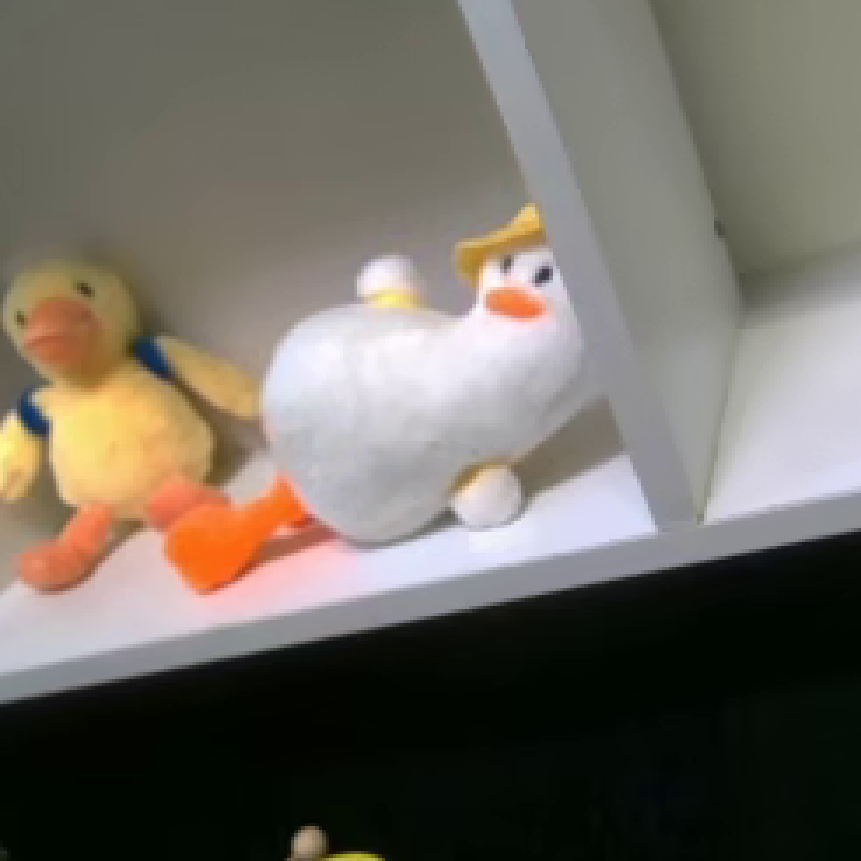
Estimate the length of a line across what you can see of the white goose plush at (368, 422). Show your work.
Physical size ≈ 7.5 cm
Edges: (329, 310), (408, 535)
Size in the image = √((408 - 329)² + (535 - 310)²) = 238 px
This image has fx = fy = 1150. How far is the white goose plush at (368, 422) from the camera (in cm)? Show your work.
Depth = focal length · physical size / size in the image = 1150 · 7.5 / 238 = 36.2 cm
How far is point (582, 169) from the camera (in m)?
0.279
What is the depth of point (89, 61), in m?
0.462
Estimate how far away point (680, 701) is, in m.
0.400
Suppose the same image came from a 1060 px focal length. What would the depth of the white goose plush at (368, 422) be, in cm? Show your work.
Depth = focal length · physical size / size in the image = 1060 · 7.5 / 238 = 33.4 cm
